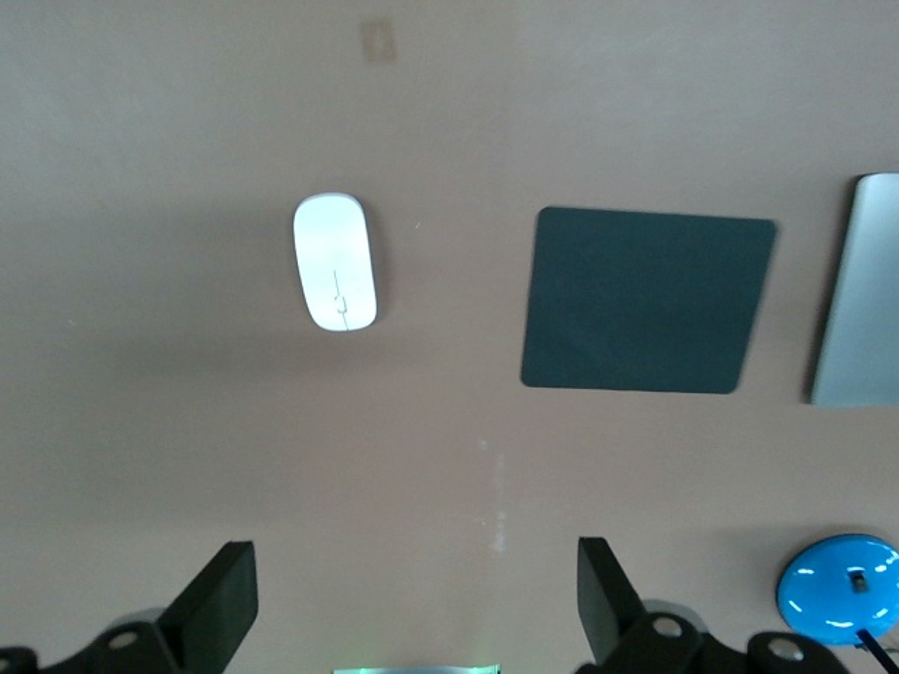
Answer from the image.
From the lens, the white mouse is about 43 cm away.
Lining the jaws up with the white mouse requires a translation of 9 cm left and 13 cm up.
